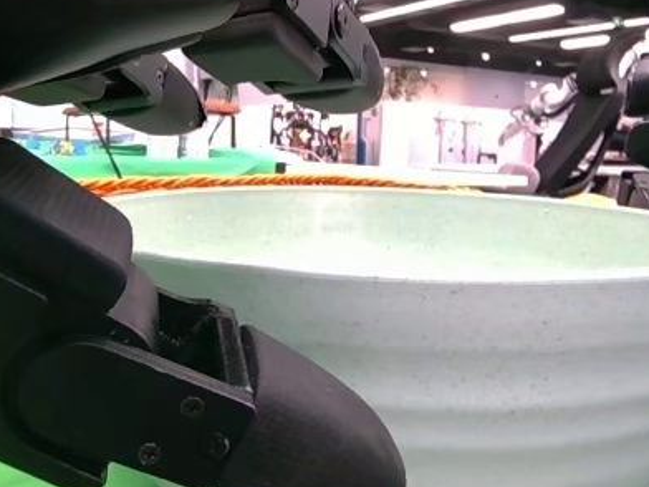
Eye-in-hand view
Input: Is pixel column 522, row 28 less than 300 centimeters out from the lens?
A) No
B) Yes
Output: A) No
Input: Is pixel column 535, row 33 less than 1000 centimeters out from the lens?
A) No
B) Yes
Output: B) Yes
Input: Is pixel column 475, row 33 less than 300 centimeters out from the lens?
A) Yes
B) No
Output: B) No
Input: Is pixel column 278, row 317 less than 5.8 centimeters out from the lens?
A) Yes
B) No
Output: B) No
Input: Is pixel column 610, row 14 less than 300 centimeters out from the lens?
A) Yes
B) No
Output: B) No
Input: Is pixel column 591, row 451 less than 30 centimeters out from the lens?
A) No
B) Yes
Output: B) Yes
